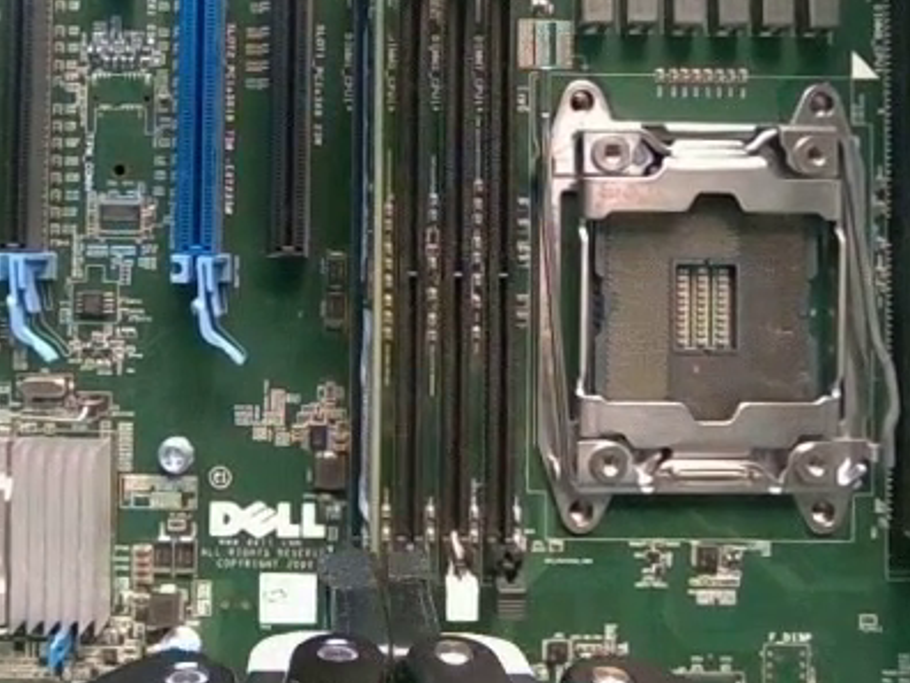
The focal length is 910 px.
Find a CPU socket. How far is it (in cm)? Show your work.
Pixel: (699, 375)
Edge pixels: (705, 125), (705, 495)
Size in pixels = 495 - 125 = 370 px
Real size ≈ 8.4 cm
Distance = focal length · real size / size in pixels = 910 · 8.4 / 370 = 20.7 cm
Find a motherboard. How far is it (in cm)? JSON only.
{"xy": [410, 123], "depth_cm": 20.9}
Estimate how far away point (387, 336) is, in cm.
20.7
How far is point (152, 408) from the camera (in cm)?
20.9
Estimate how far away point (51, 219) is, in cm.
21.1
